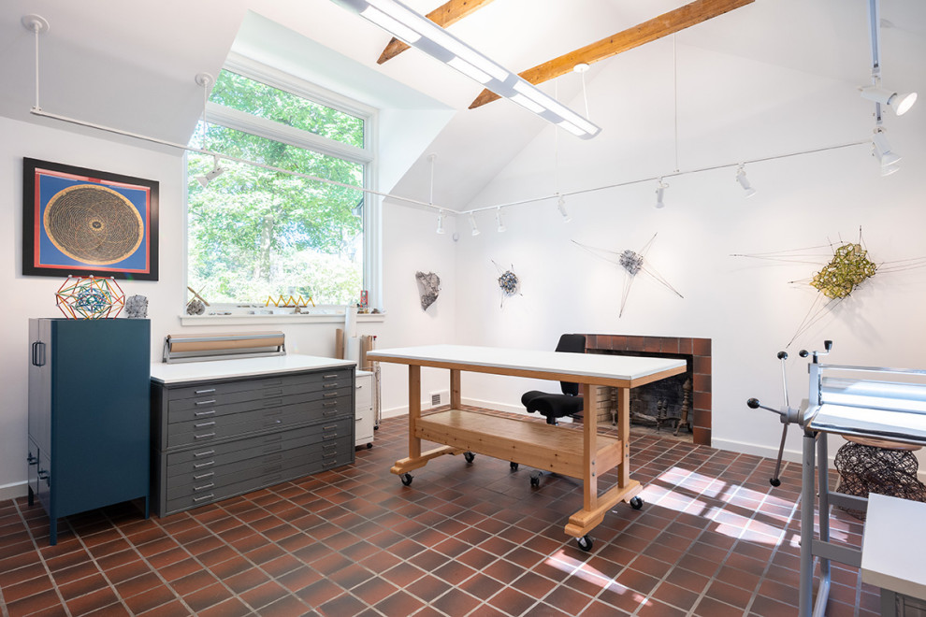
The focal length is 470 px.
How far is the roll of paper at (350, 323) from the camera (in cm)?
494.5
